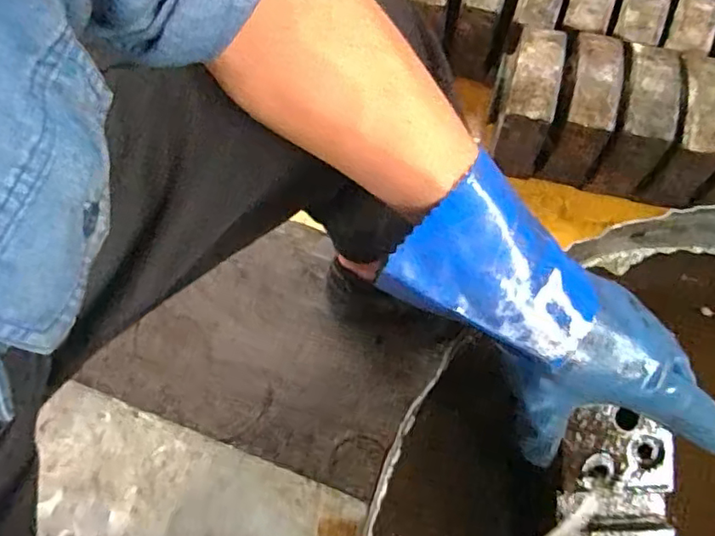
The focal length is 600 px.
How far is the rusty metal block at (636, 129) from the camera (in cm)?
86.8
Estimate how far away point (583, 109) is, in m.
0.847
